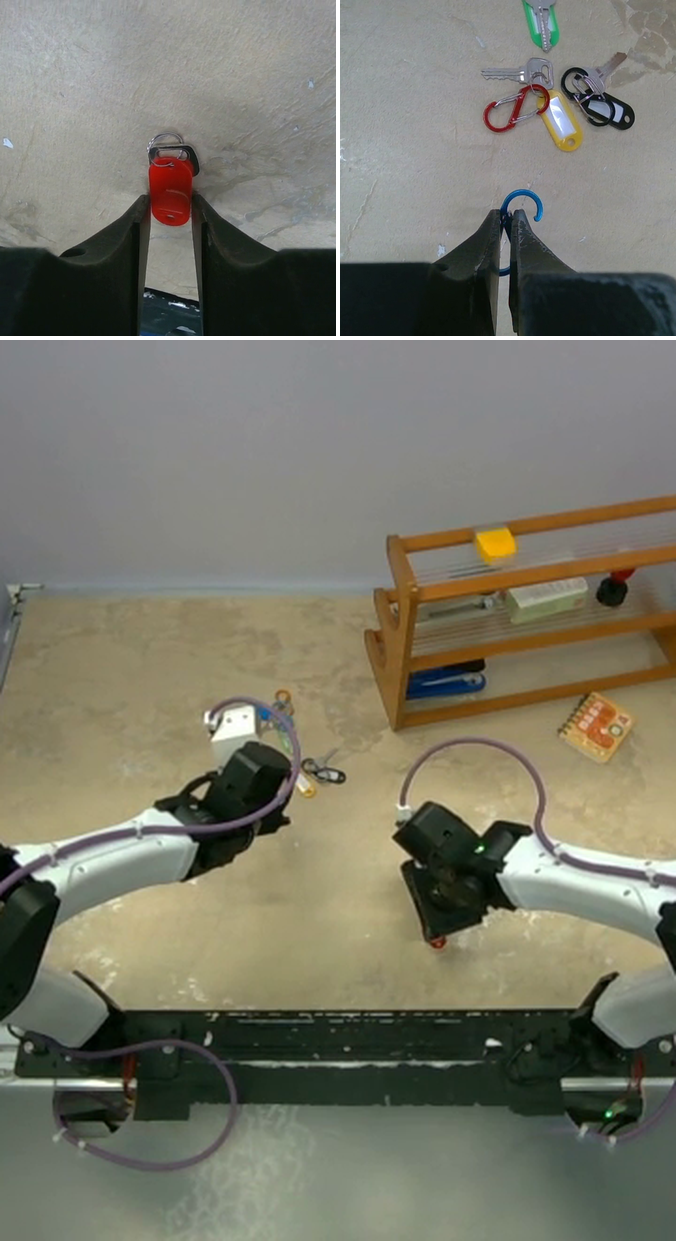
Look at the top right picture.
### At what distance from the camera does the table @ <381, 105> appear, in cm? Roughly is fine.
Roughly 19 cm.

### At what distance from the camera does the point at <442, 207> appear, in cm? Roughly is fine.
Roughly 19 cm.

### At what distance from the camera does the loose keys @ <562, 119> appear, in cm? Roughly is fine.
Roughly 20 cm.

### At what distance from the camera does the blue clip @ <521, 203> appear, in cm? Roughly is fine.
Roughly 20 cm.

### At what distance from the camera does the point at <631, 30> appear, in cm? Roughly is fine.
Roughly 22 cm.

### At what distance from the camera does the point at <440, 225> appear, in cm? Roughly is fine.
Roughly 19 cm.

